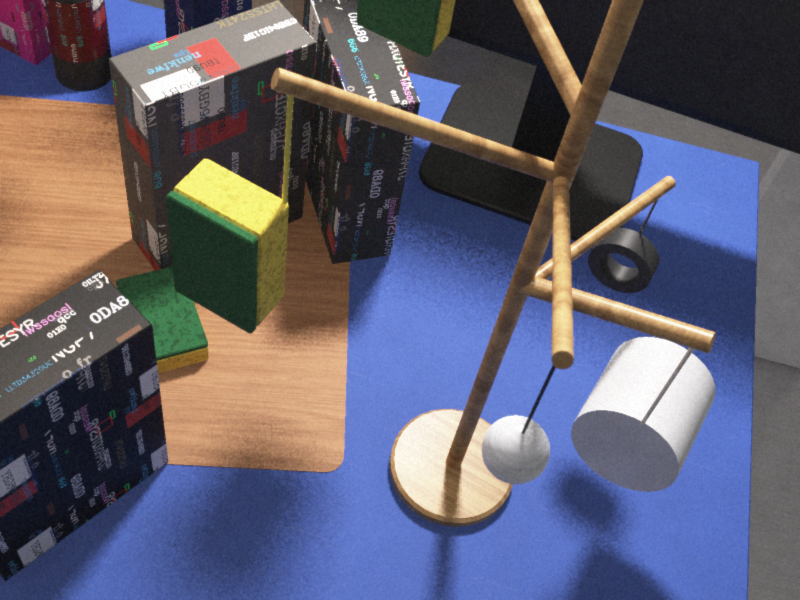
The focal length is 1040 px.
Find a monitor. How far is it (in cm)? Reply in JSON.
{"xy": [659, 66], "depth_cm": 96.7}
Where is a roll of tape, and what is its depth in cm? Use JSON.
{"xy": [619, 273], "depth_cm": 82.3}
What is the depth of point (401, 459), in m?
0.883
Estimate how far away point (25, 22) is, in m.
1.066
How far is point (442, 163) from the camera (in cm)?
109.2
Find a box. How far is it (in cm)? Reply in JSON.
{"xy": [210, 114], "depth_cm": 84.1}
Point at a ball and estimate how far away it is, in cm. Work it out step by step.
Location: (515, 450)
Endpoints: (516, 416), (516, 484)
Size in pixels = 484 - 416 = 68 px
True size ≈ 3.1 cm
Depth = focal length × true size / size in pixels = 1040 × 3.1 / 68 = 47.4 cm
